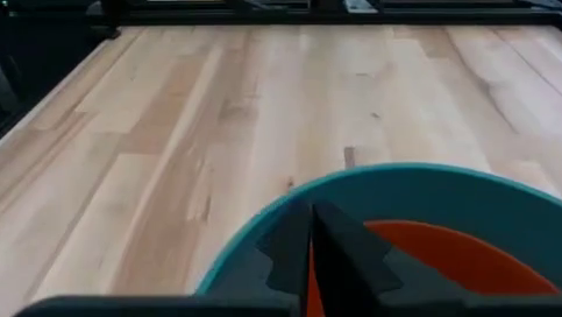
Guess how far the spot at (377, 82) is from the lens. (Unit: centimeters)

47.2 centimeters

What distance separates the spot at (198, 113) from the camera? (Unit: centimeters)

42.5 centimeters

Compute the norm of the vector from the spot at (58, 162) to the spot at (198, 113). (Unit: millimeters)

149 millimeters

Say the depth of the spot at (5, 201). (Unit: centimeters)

32.3 centimeters

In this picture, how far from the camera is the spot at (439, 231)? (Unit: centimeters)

15.3 centimeters

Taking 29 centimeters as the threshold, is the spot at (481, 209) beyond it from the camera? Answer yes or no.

no

